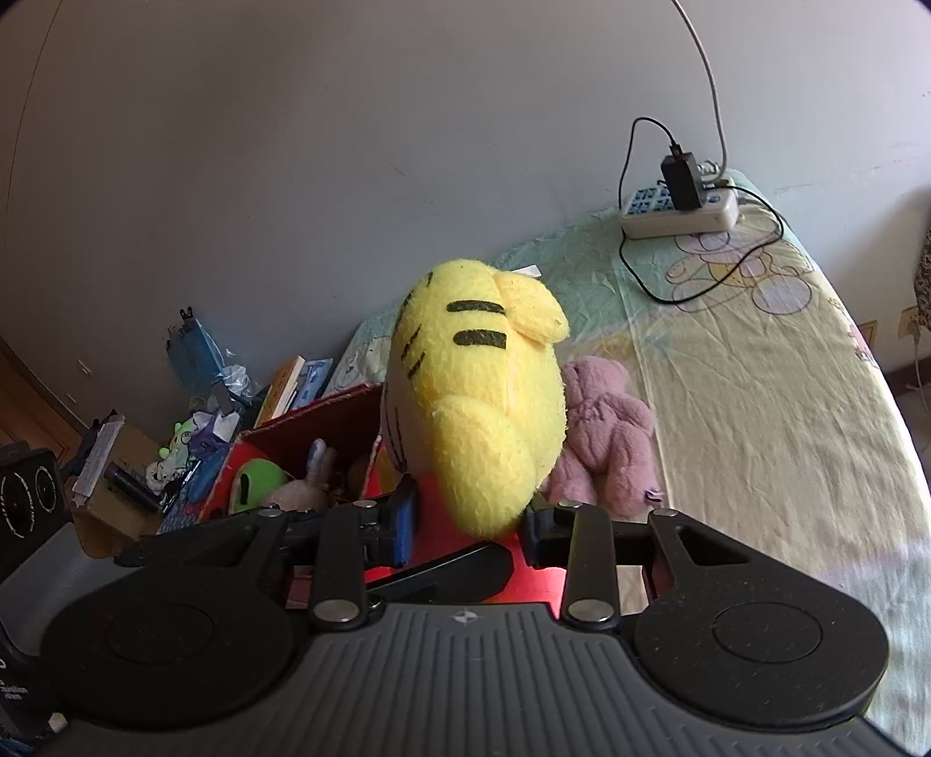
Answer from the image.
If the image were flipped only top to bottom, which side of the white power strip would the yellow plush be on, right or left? Left.
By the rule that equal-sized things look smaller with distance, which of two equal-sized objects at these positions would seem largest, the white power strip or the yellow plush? The yellow plush.
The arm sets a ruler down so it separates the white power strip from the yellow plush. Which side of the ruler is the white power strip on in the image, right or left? Right.
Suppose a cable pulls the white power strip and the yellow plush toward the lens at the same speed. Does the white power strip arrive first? No.
